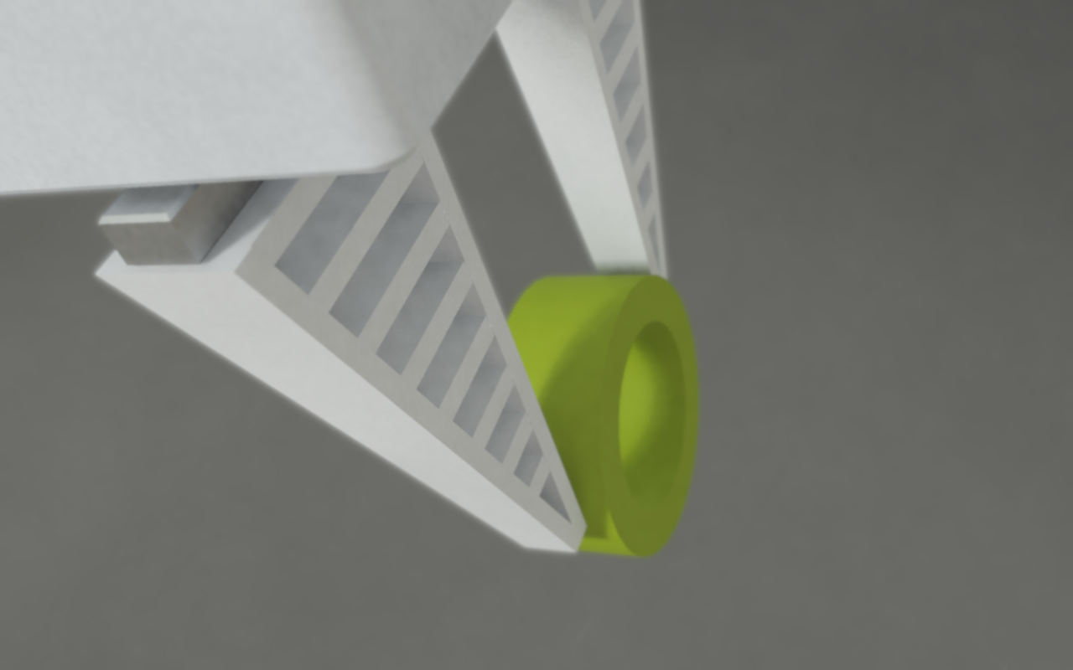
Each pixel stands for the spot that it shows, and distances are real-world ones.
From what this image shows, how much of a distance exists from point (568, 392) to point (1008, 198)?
0.41m

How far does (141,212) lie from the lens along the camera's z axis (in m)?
0.10

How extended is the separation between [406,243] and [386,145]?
0.04 meters

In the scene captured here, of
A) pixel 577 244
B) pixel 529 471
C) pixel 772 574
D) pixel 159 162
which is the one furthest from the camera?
pixel 577 244

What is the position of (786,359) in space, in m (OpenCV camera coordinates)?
(0.101, 0.010, 0.464)

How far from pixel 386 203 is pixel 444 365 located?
2.6cm

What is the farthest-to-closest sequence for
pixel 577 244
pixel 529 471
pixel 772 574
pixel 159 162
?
pixel 577 244, pixel 772 574, pixel 529 471, pixel 159 162

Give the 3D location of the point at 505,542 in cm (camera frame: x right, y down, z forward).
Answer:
(-1.1, 7.5, 41.3)

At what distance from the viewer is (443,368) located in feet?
0.46

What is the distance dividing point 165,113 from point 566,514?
98 mm

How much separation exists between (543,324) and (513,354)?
2.9 centimetres

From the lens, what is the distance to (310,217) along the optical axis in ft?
0.40

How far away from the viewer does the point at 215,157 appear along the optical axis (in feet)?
0.32

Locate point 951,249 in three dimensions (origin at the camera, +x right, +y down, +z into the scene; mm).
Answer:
(182, -37, 500)

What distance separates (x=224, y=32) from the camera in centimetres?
8.6

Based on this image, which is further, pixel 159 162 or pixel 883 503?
pixel 883 503

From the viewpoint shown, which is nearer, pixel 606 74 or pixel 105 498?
pixel 606 74

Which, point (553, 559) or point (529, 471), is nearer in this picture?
point (529, 471)

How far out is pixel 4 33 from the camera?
9.4 cm

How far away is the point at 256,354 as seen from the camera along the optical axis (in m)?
0.12

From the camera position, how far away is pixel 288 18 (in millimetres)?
83

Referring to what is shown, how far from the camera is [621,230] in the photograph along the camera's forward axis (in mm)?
198

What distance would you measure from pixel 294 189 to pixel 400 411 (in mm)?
31
